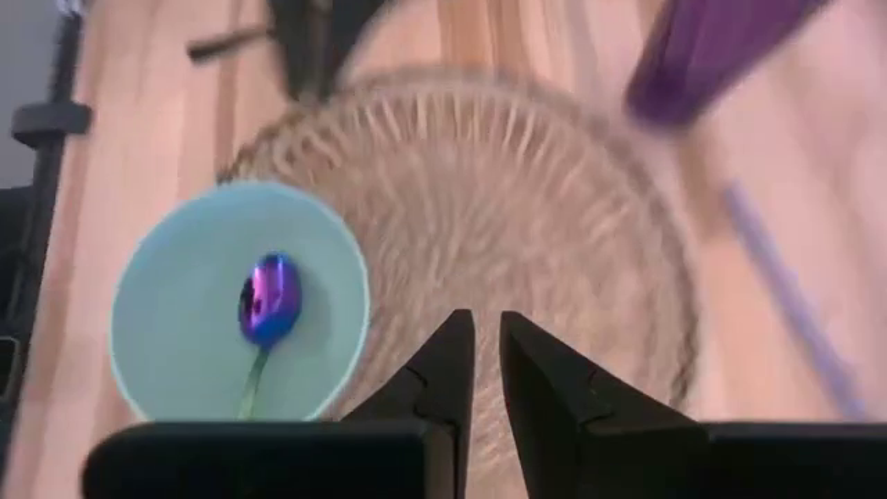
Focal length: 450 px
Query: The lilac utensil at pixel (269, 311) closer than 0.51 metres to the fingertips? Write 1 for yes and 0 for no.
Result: 1
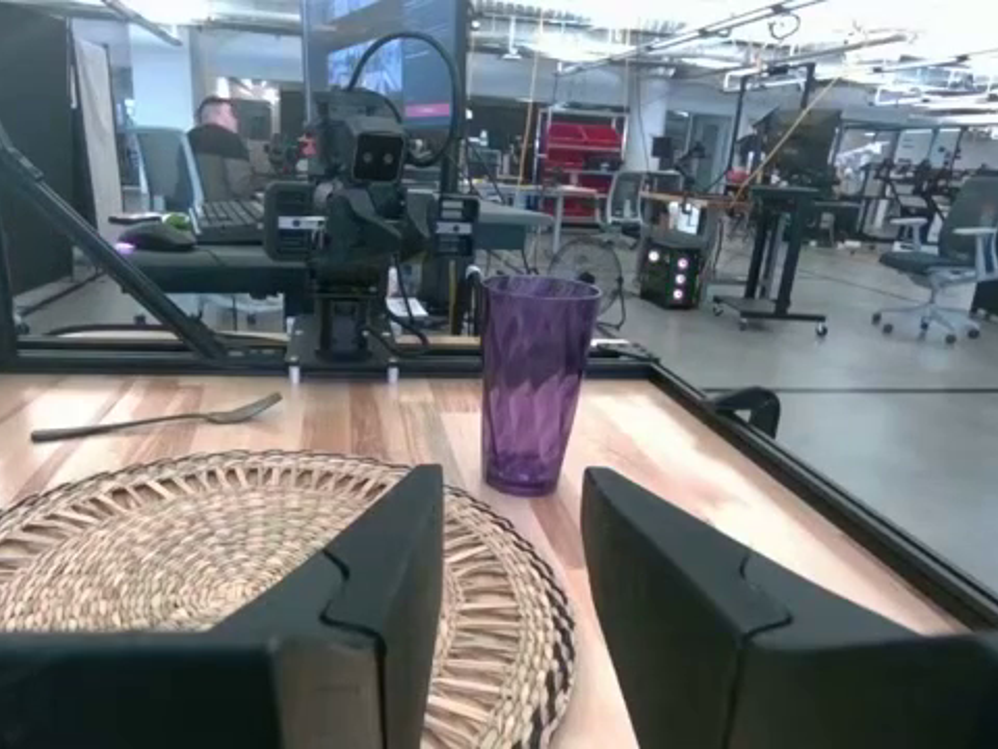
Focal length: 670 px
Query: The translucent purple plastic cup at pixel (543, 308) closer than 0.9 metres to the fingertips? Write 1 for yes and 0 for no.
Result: 1
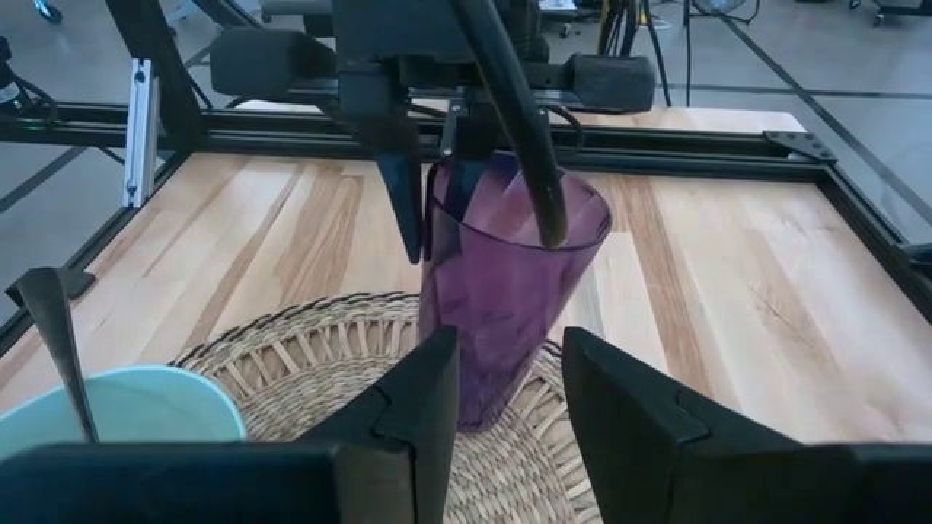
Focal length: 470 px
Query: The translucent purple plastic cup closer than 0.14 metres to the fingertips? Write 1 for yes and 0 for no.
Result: 1
